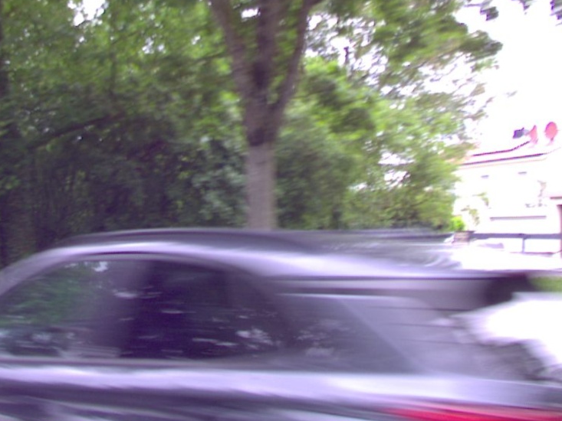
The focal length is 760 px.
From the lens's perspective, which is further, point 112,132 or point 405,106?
point 112,132

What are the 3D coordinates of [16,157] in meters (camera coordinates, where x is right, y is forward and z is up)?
(-5.01, 14.08, 0.99)

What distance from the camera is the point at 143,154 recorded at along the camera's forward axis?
668 inches

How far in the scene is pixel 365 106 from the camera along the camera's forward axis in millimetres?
12000

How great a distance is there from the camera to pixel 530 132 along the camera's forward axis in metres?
48.7

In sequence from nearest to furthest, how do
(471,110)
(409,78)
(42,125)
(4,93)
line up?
1. (4,93)
2. (42,125)
3. (471,110)
4. (409,78)

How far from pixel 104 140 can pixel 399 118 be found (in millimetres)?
6069

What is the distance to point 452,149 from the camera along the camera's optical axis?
14892 millimetres

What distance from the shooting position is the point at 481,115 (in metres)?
21.1

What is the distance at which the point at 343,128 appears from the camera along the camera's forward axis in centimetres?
1269

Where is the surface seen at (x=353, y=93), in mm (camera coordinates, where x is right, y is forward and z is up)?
(1090, 12173, 1782)

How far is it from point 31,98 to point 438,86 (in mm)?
12972

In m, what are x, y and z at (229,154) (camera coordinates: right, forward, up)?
(-1.01, 14.72, 1.05)

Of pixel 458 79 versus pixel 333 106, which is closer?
pixel 333 106

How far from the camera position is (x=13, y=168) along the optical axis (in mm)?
12959

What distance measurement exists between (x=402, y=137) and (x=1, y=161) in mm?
7298

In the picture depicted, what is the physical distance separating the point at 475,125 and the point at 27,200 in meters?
12.0

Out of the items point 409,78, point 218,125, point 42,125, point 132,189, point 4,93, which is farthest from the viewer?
point 409,78

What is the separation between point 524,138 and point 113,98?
37.7 metres

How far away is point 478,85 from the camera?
2164 cm

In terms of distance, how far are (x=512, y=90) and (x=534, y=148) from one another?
26721mm

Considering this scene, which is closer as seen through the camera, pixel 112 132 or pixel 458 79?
pixel 112 132

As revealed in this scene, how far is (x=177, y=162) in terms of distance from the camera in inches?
654
